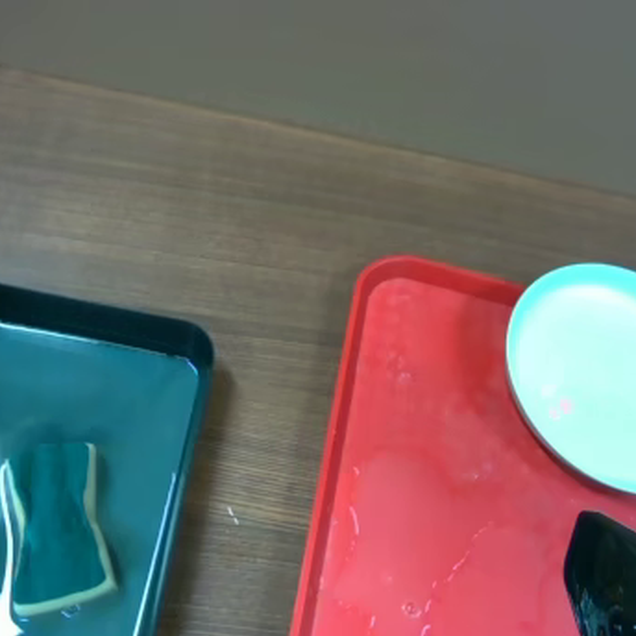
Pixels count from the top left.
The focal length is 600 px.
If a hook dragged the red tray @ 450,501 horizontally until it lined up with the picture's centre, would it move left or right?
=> left
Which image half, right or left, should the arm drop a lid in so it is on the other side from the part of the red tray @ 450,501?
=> left
